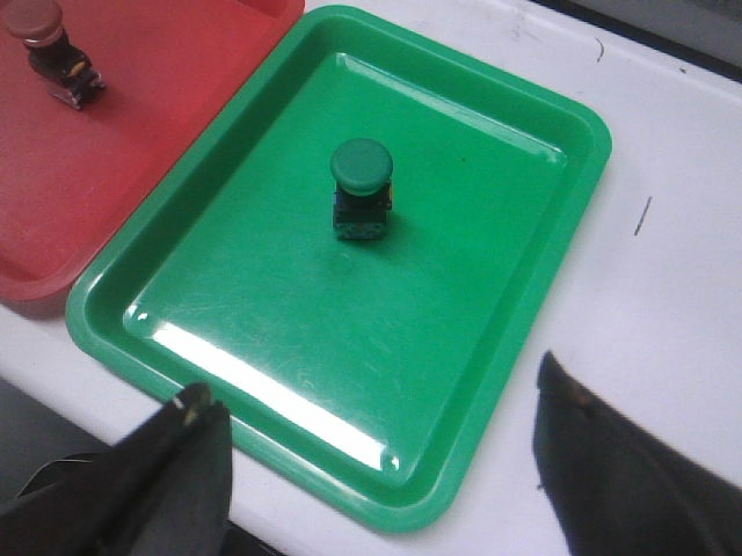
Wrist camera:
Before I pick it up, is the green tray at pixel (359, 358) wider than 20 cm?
yes

